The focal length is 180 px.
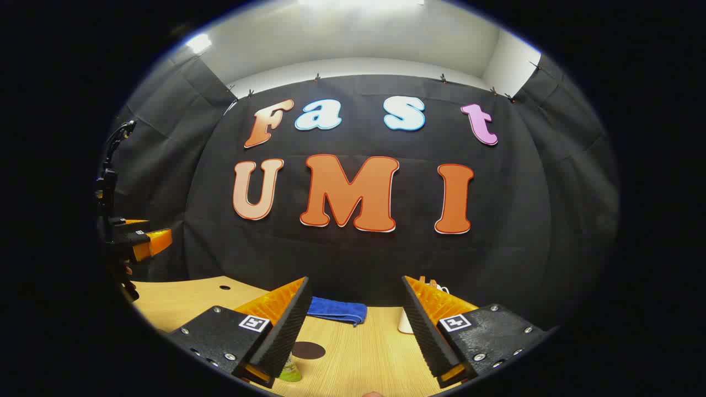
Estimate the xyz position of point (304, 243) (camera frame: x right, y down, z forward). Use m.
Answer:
(-0.186, 0.173, 0.632)

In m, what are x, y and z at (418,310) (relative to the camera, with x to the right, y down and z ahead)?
(0.040, 0.075, 0.084)

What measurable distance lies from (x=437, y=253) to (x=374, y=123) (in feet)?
2.077

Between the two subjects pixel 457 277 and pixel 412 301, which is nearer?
pixel 412 301

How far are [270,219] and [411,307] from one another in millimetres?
680

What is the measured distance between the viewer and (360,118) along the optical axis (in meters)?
0.682

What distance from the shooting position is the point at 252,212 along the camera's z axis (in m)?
0.674

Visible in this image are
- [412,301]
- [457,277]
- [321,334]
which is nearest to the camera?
[412,301]

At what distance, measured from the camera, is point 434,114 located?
65.2cm

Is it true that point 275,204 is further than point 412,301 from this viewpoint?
Yes

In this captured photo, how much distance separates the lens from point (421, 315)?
0.259ft

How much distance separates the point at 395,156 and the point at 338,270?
526mm

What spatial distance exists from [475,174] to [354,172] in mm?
487

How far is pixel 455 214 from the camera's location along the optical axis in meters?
0.575

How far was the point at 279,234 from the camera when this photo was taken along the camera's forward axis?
0.648 m

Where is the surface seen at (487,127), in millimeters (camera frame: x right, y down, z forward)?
(650, -417, 606)

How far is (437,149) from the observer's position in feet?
2.043

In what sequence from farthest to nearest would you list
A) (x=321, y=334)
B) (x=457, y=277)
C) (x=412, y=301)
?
(x=457, y=277) → (x=321, y=334) → (x=412, y=301)

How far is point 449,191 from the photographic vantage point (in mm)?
590

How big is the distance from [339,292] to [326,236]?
0.259 meters

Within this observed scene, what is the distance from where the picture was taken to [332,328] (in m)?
0.435

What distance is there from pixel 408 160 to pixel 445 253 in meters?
0.417

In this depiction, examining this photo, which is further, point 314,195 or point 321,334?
point 314,195
